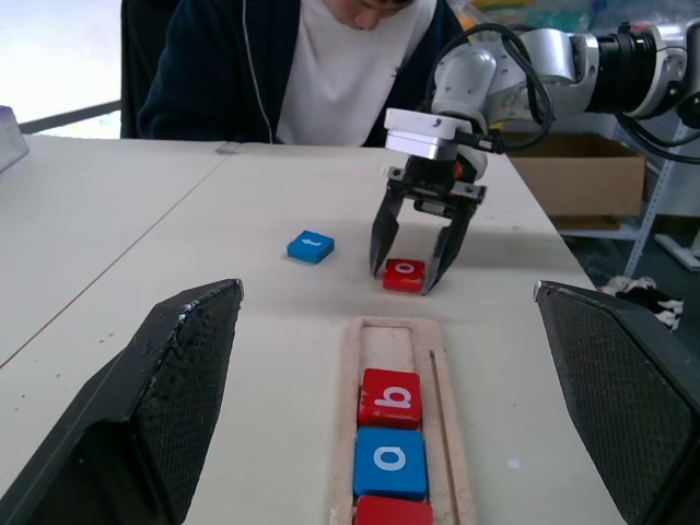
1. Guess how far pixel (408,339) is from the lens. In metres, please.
About 0.269 metres.
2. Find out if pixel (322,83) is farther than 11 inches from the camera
Yes.
